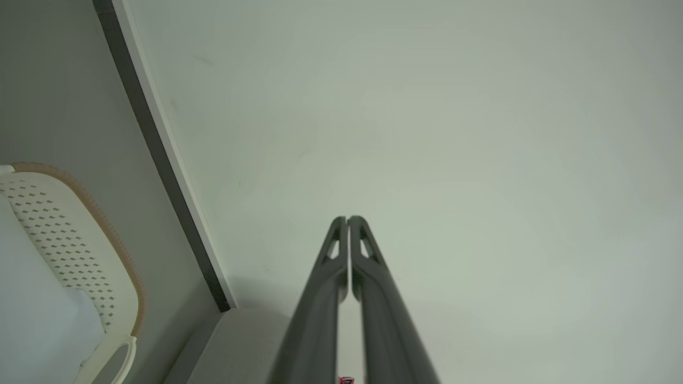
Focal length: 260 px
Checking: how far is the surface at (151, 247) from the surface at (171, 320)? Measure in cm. 20.9 centimeters
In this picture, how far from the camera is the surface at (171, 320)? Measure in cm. 66.9 centimeters
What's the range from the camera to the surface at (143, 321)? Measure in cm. 39.8 centimeters
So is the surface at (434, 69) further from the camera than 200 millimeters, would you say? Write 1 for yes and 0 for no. 1
